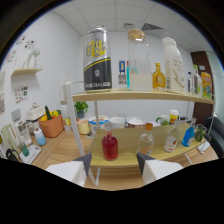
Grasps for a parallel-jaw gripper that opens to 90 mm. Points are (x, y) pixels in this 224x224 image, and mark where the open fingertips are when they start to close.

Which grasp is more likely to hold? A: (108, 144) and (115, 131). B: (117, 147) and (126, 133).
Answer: A

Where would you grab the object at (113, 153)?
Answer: [[96, 140], [121, 134]]

